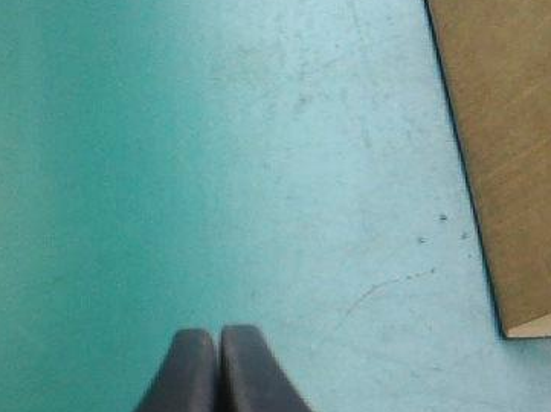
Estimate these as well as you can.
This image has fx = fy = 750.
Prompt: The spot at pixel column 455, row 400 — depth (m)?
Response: The camera sees the spot at pixel column 455, row 400 at a depth of 0.278 meters.

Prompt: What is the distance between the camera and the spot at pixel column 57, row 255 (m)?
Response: The z-distance from the camera to the spot at pixel column 57, row 255 is 0.298 meters.

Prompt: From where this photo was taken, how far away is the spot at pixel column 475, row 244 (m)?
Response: Relative to the camera, the spot at pixel column 475, row 244 sits at a depth of 0.303 meters.

